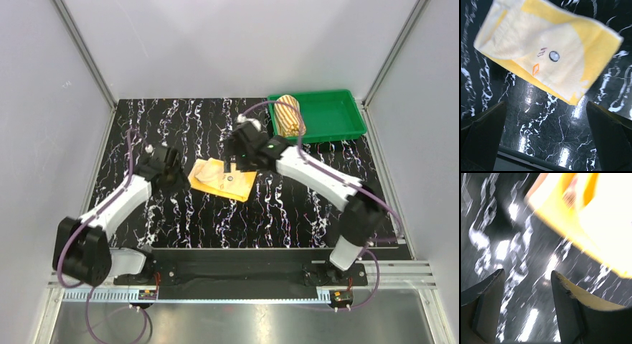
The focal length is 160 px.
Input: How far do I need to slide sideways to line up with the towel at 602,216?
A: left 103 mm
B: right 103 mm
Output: B
